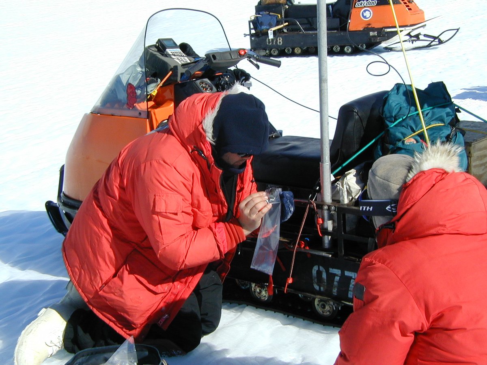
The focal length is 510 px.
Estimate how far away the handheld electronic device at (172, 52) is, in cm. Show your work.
Edge pixels: (159, 38), (185, 64)
Physical span ≈ 24.3 cm
Span in pixels = sqrt((185 - 159)^2 + (64 - 38)^2) = 37 px
Distance = focal length * physical span / span in pixels = 510 * 24.3 / 37 = 334.9 cm
